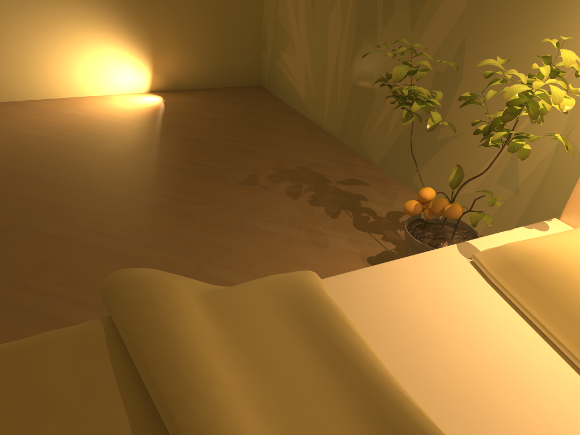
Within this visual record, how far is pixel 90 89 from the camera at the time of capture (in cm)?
348

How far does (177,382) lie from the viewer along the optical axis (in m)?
0.83

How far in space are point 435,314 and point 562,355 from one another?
279 mm

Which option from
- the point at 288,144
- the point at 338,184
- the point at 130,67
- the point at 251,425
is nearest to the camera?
the point at 251,425

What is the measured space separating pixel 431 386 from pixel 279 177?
5.76 feet

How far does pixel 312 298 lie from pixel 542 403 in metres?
0.50

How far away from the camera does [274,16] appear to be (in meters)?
3.62

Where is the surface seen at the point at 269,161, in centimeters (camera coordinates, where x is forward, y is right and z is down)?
(279, -11, -31)

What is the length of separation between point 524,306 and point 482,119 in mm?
1145

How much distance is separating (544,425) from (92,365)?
85cm

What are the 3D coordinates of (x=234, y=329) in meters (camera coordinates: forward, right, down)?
(1.04, -0.11, 0.23)

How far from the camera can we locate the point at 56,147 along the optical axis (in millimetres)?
2733

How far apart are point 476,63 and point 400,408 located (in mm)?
1691

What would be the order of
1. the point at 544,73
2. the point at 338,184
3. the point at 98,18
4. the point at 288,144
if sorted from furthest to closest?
the point at 98,18 → the point at 288,144 → the point at 338,184 → the point at 544,73

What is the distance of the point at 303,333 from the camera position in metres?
1.04

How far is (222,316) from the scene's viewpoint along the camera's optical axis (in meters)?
1.07

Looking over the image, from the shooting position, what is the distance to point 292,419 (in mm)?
865

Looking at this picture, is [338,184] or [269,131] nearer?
[338,184]

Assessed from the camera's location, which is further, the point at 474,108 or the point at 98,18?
the point at 98,18

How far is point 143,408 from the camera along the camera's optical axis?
857 millimetres

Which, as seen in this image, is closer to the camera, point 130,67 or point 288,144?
point 288,144

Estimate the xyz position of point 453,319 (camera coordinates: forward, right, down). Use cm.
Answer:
(118, 38, 24)

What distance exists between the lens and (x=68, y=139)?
9.30 ft
